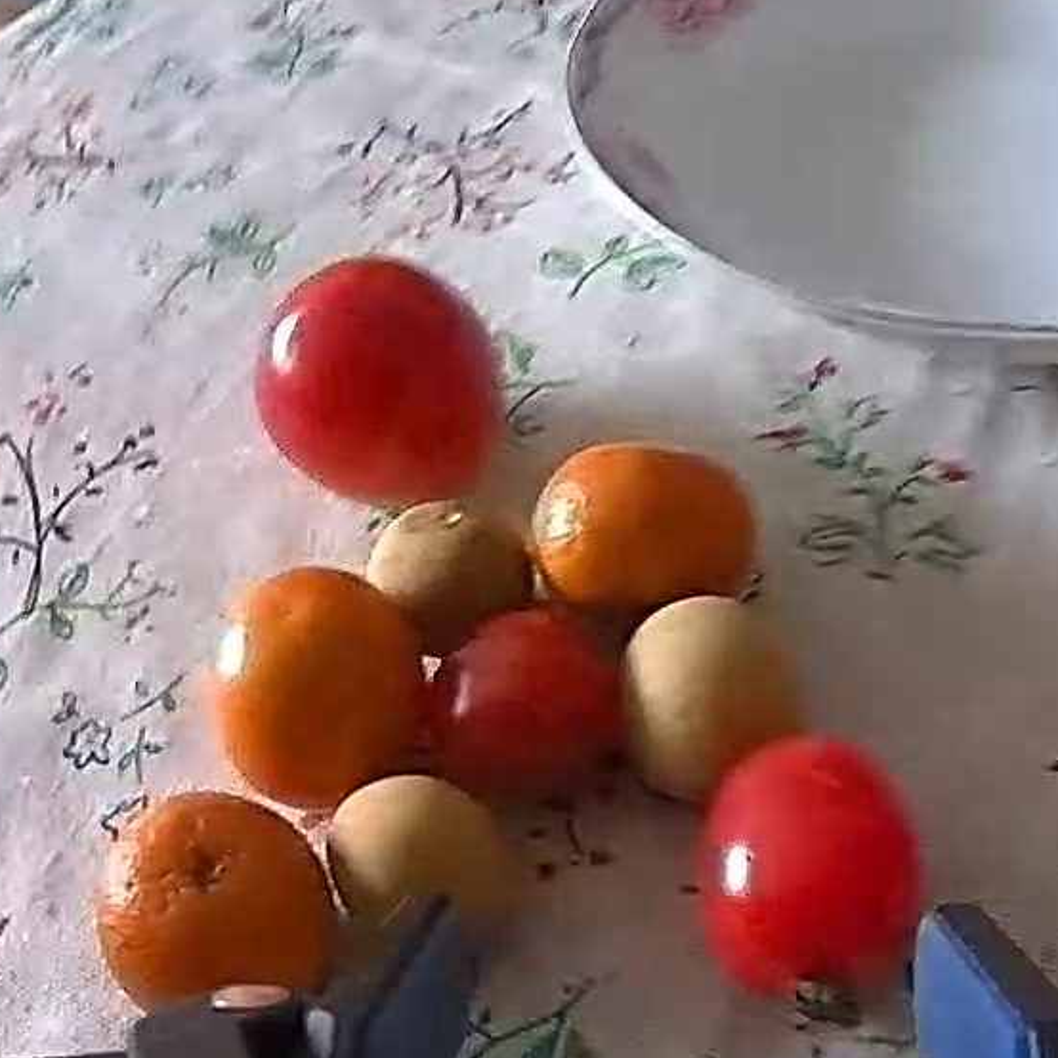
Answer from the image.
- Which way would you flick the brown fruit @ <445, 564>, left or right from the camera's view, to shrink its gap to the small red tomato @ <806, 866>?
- right
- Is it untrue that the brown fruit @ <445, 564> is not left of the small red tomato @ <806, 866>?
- yes
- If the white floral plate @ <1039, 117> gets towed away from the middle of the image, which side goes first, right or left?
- right
